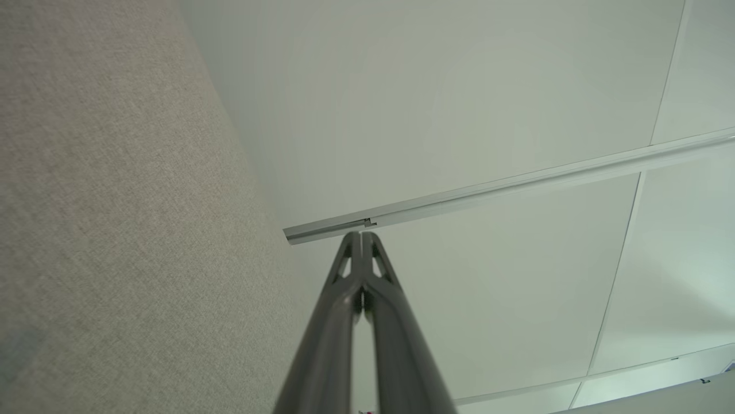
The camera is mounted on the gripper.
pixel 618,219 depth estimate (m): 0.715
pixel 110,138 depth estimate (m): 0.174
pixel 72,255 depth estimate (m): 0.139
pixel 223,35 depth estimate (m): 0.520
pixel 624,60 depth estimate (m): 0.526
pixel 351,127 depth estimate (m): 0.592
